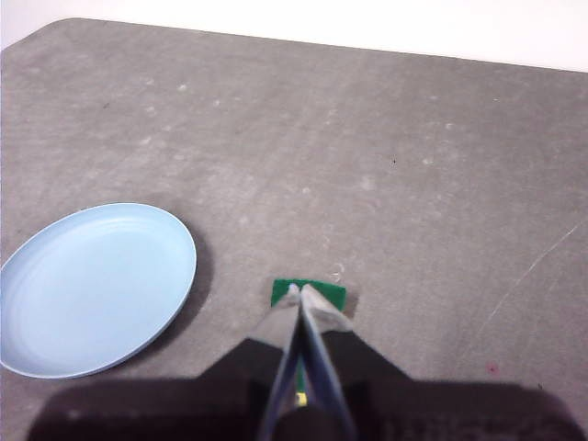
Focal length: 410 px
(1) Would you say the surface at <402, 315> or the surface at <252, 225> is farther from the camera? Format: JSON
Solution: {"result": "surface at <252, 225>"}
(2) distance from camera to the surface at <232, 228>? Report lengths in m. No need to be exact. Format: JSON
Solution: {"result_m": 0.47}
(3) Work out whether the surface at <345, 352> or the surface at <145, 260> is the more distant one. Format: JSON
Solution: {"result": "surface at <145, 260>"}
